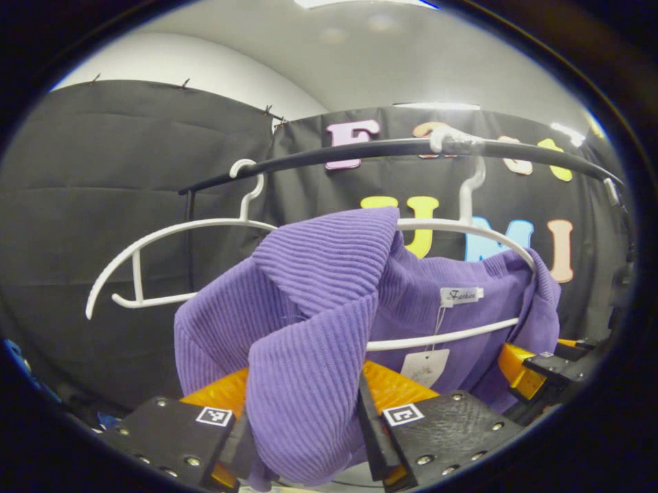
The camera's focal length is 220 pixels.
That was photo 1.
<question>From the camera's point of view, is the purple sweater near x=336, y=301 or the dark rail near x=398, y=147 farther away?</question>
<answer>dark rail</answer>
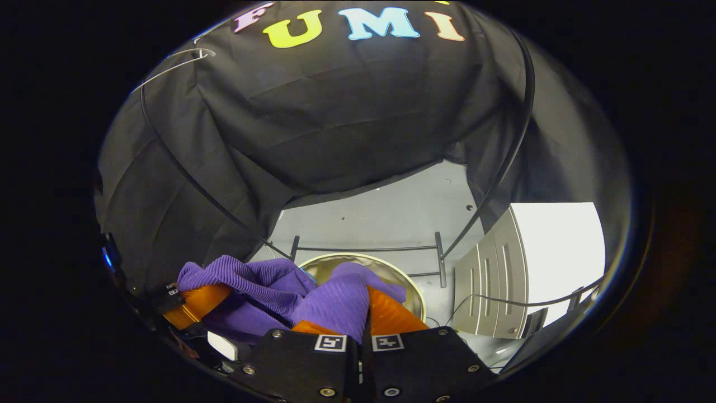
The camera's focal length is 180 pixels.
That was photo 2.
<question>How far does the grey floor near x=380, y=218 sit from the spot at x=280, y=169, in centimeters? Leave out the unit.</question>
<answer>69.5</answer>
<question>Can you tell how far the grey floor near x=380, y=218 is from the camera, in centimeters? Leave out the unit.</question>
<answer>102.2</answer>
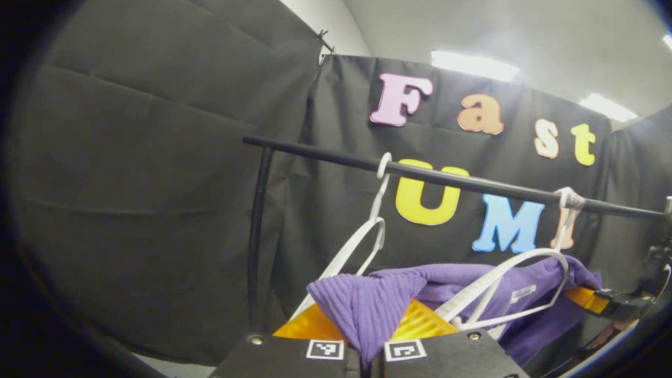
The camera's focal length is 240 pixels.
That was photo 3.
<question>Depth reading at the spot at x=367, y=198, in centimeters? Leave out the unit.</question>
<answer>104.0</answer>
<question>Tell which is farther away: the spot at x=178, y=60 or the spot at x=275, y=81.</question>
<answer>spot at x=275, y=81</answer>
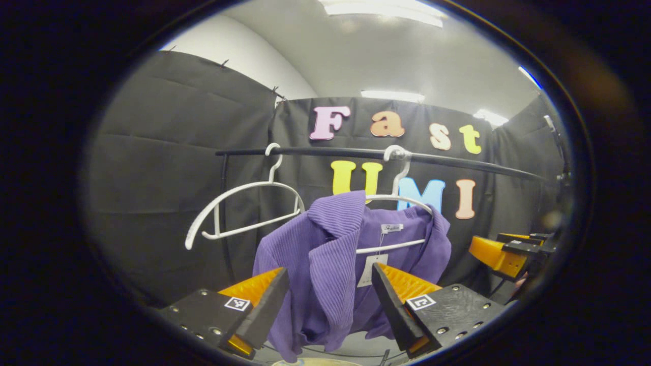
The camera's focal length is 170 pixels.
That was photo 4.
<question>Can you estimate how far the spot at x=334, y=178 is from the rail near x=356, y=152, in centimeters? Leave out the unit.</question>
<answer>80.1</answer>
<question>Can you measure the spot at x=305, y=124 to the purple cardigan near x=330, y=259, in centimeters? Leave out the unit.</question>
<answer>126.4</answer>
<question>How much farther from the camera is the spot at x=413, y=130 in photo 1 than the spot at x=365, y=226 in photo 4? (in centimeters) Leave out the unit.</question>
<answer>70.0</answer>
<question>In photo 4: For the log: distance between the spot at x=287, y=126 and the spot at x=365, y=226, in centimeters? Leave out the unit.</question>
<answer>124.5</answer>
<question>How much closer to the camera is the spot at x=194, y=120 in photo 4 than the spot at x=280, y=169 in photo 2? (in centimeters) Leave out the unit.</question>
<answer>35.6</answer>
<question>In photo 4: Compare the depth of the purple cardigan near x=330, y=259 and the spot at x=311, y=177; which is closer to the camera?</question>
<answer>purple cardigan near x=330, y=259</answer>
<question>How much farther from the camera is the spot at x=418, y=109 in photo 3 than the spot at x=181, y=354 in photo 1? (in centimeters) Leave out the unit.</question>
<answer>98.2</answer>
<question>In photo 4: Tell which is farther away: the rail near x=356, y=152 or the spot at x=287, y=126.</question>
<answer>spot at x=287, y=126</answer>
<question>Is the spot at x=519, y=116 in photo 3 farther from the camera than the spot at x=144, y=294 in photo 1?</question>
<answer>yes</answer>
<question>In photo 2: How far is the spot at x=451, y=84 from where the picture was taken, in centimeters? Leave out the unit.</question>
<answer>66.2</answer>
